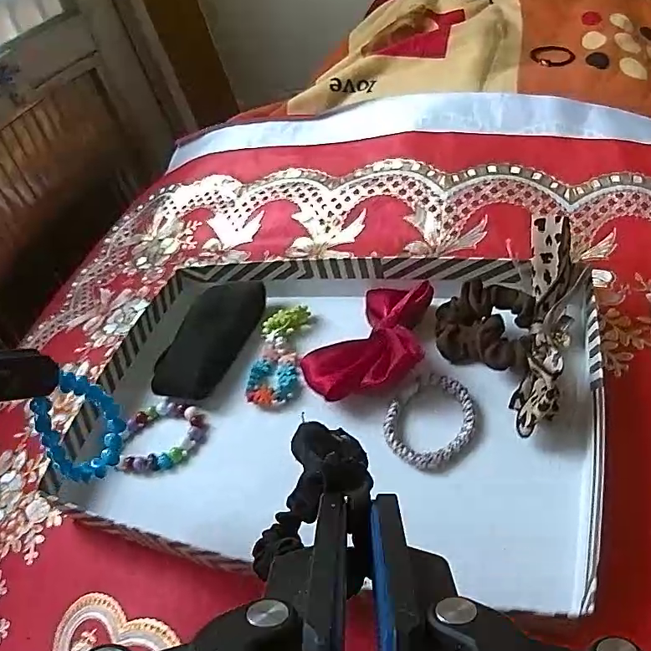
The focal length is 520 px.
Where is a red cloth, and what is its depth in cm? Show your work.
Pixel: (362, 366)
Edges: (323, 397), (432, 287)
Size in the image = sqrt((432 - 323)**2 + (397 - 287)**2) = 155 px
Physical size ~ 10.1 cm
Distance from the camera = focal length * physical size / size in the image = 520 * 10.1 / 155 = 33.9 cm
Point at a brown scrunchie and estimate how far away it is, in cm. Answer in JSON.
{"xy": [469, 328], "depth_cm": 32.0}
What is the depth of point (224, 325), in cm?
36.6
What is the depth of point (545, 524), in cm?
24.2
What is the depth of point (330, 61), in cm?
59.6
